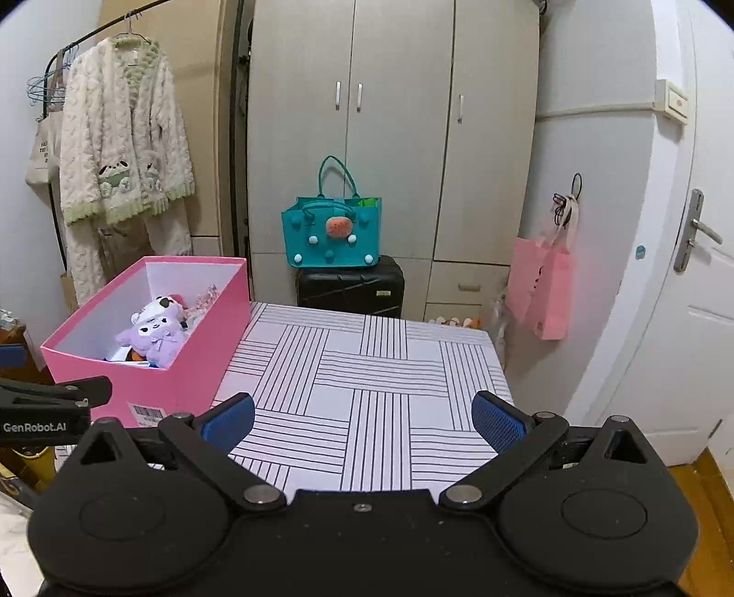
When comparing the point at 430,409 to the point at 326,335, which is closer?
the point at 430,409

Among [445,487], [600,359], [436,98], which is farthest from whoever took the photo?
[436,98]

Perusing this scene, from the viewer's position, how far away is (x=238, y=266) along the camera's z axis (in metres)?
0.503

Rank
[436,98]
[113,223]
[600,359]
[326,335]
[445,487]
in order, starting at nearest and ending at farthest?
[445,487] < [326,335] < [600,359] < [113,223] < [436,98]

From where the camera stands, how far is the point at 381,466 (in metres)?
0.327

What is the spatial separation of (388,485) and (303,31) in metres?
1.244

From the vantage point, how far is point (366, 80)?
0.929 meters

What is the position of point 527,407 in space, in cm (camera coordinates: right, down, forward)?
(58.3, 31.9, 108.3)

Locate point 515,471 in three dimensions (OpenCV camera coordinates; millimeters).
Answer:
(35, 35, 67)

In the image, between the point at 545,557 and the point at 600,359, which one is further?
the point at 600,359

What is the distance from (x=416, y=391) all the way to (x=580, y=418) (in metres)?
0.738

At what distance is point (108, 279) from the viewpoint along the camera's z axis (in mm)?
1234

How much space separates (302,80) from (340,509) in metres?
1.200

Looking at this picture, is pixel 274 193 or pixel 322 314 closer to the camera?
pixel 322 314

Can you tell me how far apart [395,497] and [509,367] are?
4.433ft

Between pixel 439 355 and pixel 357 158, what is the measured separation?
825 millimetres

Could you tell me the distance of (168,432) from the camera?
0.077m

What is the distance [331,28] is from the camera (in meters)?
0.823

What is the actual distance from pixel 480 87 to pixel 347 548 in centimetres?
128.6

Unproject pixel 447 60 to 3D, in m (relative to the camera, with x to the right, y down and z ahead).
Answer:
(0.286, -0.867, 0.891)

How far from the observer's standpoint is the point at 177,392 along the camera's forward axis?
28.5cm

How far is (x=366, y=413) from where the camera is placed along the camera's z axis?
15.49 inches

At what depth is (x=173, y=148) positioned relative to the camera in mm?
955
